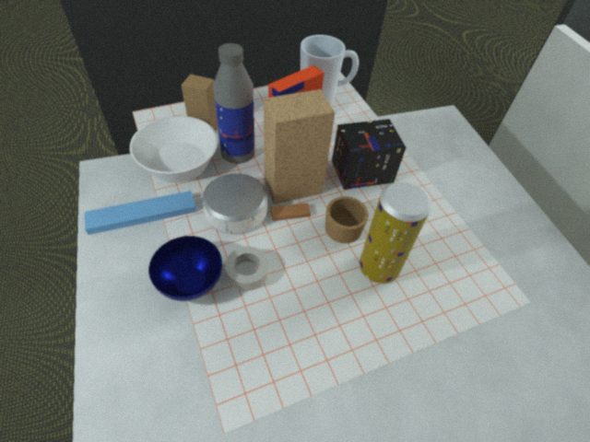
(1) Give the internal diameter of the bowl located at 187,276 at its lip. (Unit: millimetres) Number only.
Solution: 80
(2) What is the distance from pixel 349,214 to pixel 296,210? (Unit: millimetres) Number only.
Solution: 74
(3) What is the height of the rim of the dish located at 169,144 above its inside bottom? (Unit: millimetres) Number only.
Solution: 36
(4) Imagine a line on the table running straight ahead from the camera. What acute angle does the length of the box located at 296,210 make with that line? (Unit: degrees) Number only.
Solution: 75
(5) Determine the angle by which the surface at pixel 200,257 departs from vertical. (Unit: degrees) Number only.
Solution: 45
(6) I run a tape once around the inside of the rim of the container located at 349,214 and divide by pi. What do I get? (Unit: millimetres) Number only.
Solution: 47
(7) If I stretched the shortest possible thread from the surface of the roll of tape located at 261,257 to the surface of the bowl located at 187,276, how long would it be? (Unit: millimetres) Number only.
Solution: 6
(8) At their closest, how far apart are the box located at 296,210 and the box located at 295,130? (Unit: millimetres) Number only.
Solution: 10
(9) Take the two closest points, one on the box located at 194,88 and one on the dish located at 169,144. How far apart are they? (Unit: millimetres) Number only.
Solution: 7
